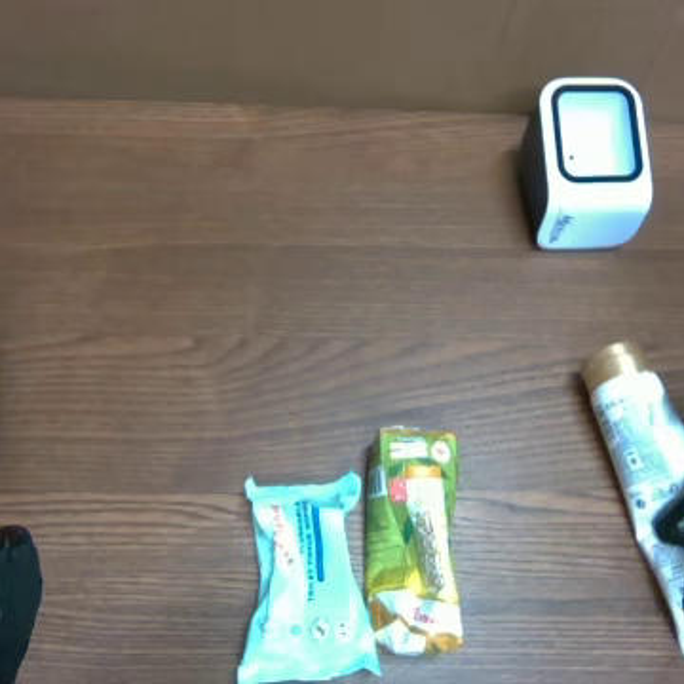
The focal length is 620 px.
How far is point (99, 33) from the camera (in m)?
0.54
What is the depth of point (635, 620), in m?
0.41
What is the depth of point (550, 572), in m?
0.42
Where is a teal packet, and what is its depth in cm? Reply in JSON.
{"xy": [308, 645], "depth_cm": 36.6}
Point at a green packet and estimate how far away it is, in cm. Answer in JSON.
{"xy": [415, 456], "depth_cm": 39.9}
